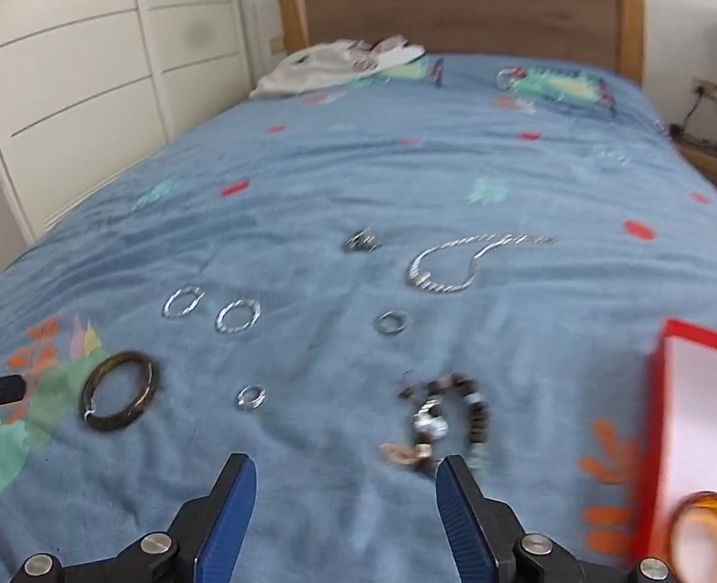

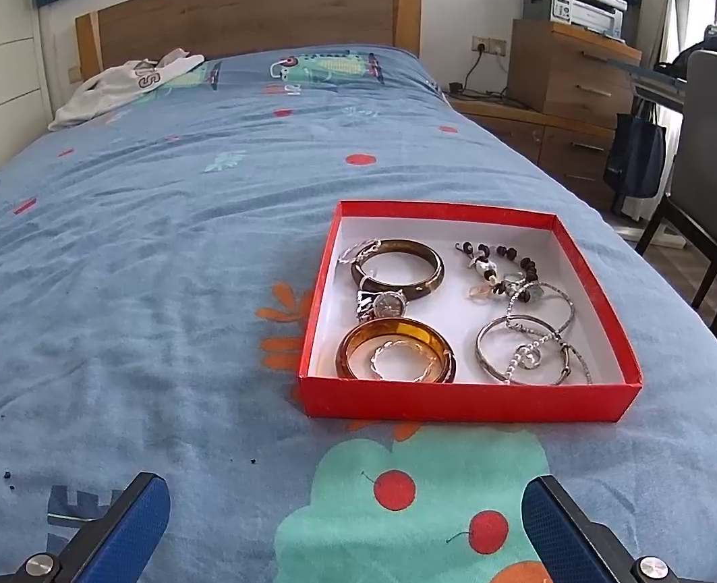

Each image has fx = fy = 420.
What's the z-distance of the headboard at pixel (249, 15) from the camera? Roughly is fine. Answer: approximately 1.49 m
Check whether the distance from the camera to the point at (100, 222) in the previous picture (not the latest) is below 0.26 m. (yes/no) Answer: no
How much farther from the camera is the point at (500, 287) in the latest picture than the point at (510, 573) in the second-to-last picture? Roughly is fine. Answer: 0.26 m
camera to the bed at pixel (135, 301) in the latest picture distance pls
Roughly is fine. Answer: approximately 0.31 m
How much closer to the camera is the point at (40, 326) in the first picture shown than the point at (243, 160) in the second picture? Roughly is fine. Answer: 0.21 m
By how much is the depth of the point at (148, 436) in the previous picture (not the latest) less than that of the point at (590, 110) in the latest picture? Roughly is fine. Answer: 1.24 m
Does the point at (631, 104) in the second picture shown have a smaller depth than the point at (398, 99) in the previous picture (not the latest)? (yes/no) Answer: no
